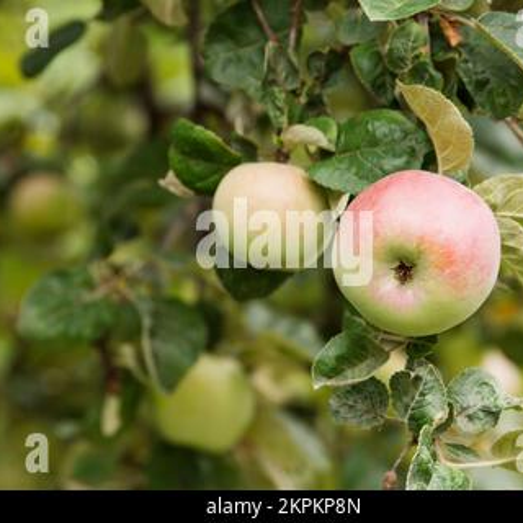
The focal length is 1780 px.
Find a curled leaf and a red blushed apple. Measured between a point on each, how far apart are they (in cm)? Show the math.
Curled leaf: at (442, 126), depth ≈ 78.4 cm
Red blushed apple: at (420, 254), depth ≈ 75.8 cm
Offset in the image plane ≈ 5.7 cm
Depth offset = 78.4 − 75.8 = 2.6 cm
Distance = √(offset in the image plane² + depth offset²) = √(5.7² + 2.6²) = 6.3 cm
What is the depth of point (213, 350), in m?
1.109
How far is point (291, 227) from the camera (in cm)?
79.6
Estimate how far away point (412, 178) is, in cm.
76.9
